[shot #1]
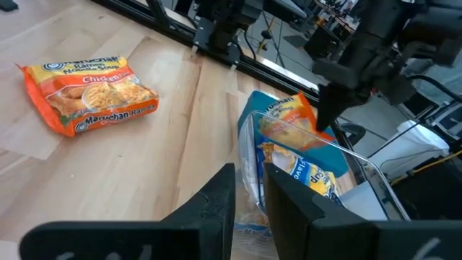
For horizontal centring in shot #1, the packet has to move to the right.
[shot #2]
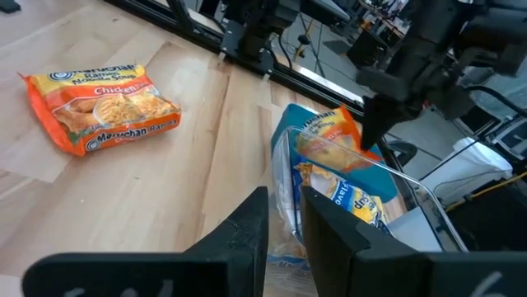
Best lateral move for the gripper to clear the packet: right.
